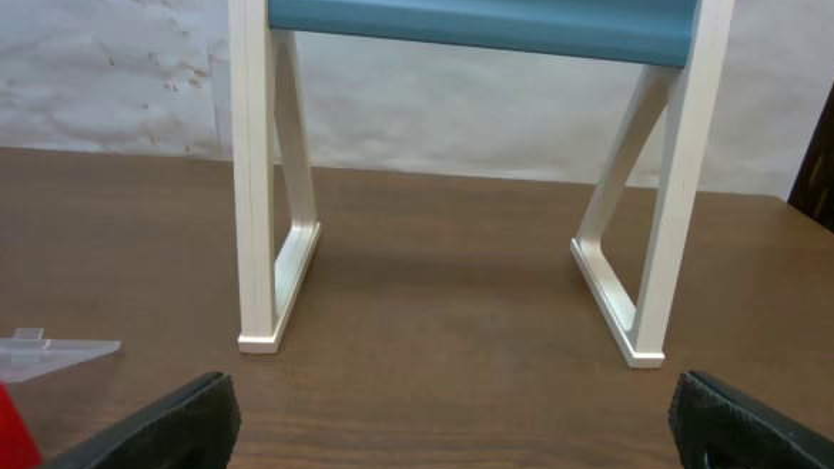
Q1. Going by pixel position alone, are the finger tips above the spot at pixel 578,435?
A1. Yes.

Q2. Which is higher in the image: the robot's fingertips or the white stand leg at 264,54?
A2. In the image, the white stand leg at 264,54 appears higher than the robot's fingertips.

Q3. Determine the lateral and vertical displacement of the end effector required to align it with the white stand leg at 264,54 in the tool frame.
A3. It's 11.5 centimetres to the left and 3.8 centimetres up in the gripper's frame.

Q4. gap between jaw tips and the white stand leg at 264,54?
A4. Close to 24.6 centimetres.

